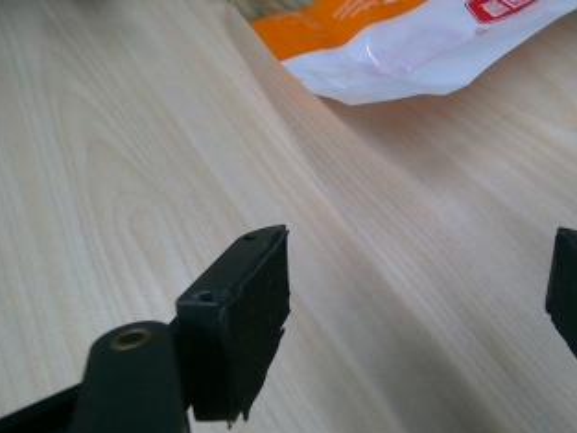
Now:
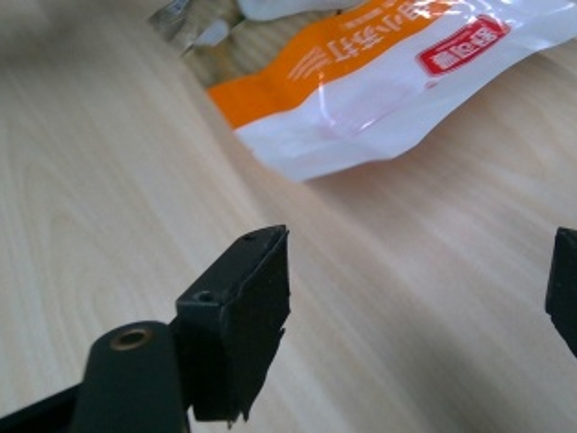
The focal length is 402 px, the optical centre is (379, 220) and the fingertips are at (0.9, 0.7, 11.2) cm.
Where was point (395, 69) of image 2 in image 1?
[444, 14]
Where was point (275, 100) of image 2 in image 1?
[321, 37]
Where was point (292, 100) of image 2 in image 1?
[338, 38]
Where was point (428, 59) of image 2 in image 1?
[478, 7]
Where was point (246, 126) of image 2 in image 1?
[292, 59]
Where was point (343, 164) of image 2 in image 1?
[394, 96]
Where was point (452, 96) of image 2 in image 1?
[502, 43]
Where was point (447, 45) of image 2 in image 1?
out of view
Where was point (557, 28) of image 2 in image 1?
out of view
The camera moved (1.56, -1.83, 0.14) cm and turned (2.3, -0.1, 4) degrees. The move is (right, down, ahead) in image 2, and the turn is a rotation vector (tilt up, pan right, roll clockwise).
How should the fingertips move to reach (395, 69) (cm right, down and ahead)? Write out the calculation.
Same point in image 1: (444, 14)
Lens distortion: small
Corrected for the turn = (444, 14) rotated by (-2.3, 0.1, -4) degrees = (430, 30)
Parallax in y = 30 − 69 = -39 px
Pixels from centre = 30 − 220 = -190 px
Depth = (focal length × move down − pixels from centre × move ahead) / parallax = (402 × (-1.83) − (-190) × 0.14) / (-39) = (-735.66 − (-26.6)) / (-39) = -709.06 / (-39) = 18.2 cm
Right of the camera = (x − centre x) × depth / focal length = (395 − 379) × 18.2 / 402 = 0.7 cm
Down from the camera = (y − centre y) × depth / focal length = (69 − 220) × 18.2 / 402 = -6.8 cm
From the fingertips = (right, down, depth) − fingertips = (0.7, -6.8, 18.2) − (0.9, 0.7, 11.2) = (-0.2, -7.5, 7.0) cm
Between the fingers? no
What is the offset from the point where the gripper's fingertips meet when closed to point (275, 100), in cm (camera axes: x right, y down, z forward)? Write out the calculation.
Same point in image 1: (321, 37)
Lens distortion: small
Corrected for the turn = (321, 37) rotated by (-2.3, 0.1, -4) degrees = (311, 61)
Parallax in y = 61 − 100 = -39 px
Pixels from centre = 61 − 220 = -159 px
Depth = (focal length × move down − pixels from centre × move ahead) / parallax = (402 × (-1.83) − (-159) × 0.14) / (-39) = (-735.66 − (-22.26)) / (-39) = -713.4 / (-39) = 18.3 cm
Right of the camera = (x − centre x) × depth / focal length = (275 − 379) × 18.3 / 402 = -4.7 cm
Down from the camera = (y − centre y) × depth / focal length = (100 − 220) × 18.3 / 402 = -5.5 cm
From the fingertips = (right, down, depth) − fingertips = (-4.7, -5.5, 18.3) − (0.9, 0.7, 11.2) = (-5.6, -6.2, 7.1) cm
Between the fingers? no
